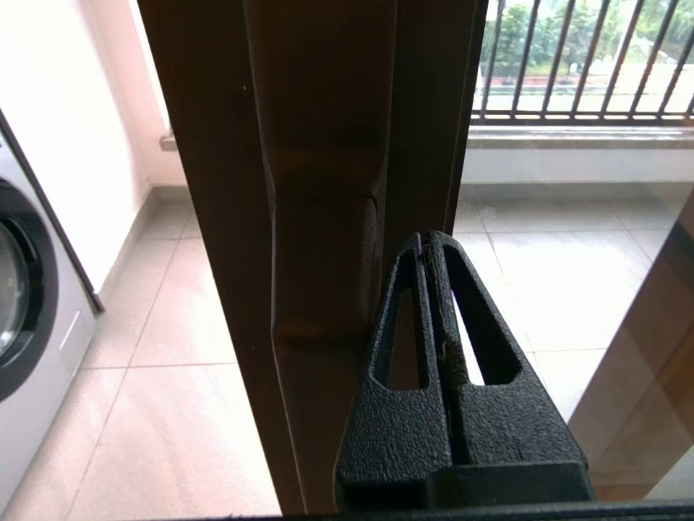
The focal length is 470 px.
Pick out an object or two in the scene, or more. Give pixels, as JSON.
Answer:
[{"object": "bar handle", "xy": [327, 267]}]

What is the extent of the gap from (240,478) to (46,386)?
1.725 ft

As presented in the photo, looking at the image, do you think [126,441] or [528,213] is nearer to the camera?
[126,441]

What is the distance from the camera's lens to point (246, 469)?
1.186 m

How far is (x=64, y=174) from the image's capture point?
136.4cm

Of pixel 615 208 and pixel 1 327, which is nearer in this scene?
pixel 1 327

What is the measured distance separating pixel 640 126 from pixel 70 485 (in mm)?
2362

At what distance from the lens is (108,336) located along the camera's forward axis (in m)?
1.459

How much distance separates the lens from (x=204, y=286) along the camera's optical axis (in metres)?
1.608

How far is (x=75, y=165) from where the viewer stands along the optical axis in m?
1.421

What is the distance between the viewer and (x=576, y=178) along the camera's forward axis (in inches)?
76.82

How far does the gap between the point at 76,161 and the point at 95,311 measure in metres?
0.446

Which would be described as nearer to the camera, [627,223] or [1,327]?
[1,327]

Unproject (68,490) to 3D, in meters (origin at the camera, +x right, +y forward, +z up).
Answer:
(-0.645, 1.128, -0.534)

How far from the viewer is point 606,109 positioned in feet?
6.297

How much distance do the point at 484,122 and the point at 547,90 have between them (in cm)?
28.5

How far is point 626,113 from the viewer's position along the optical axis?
6.345ft

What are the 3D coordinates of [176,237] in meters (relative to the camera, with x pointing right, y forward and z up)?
(-0.628, 1.785, 0.085)
